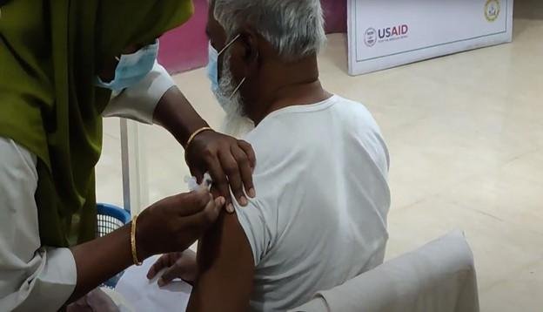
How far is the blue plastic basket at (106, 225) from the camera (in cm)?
244.9
